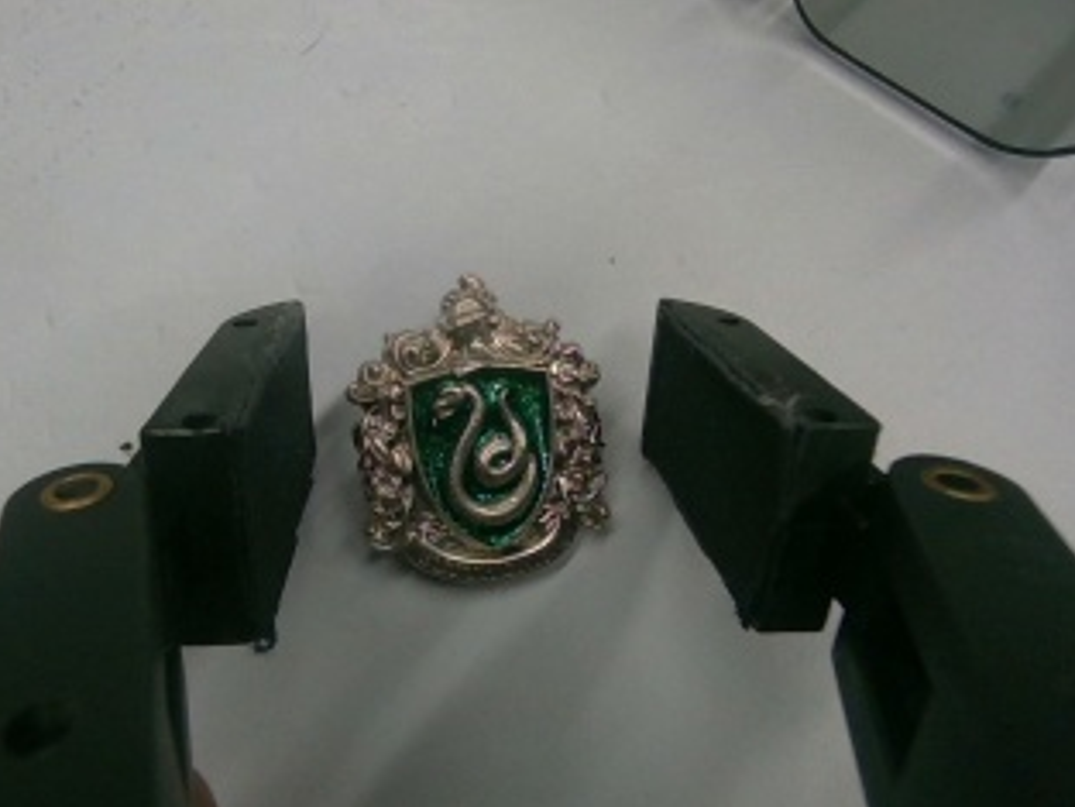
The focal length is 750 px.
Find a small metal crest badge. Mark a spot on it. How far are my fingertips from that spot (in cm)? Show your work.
Where the fingertips would meet: pixel (476, 376), depth ≈ 10.8 cm
Small metal crest badge: pixel (482, 441), depth ≈ 9.7 cm
Ahead = object depth - fingertip depth = 9.7 - 10.8 = -1.1 cm
Right of the fingertips ≈ 0.0 cm
Down from the fingertips ≈ 0.9 cm
Total distance = √(ahead² + right² + down²) = √((-1.1)² + 0.0² + 0.9²) = 1.4 cm
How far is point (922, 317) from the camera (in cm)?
11.7
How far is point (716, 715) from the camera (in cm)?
9.5
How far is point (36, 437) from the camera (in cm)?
10.7
